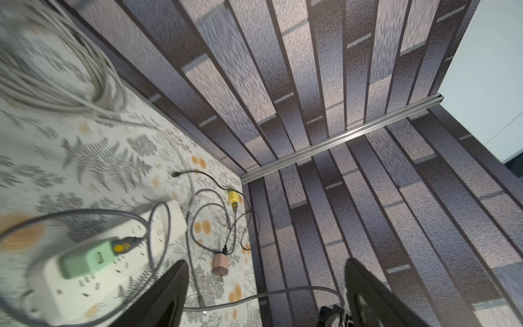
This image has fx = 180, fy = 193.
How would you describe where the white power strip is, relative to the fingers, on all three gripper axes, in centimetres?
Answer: left by 22.6, down by 13.3, forward by 5.8
